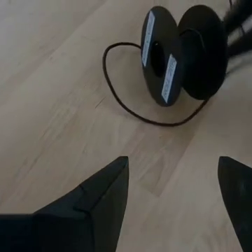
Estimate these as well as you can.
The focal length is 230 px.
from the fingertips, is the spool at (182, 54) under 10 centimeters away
yes
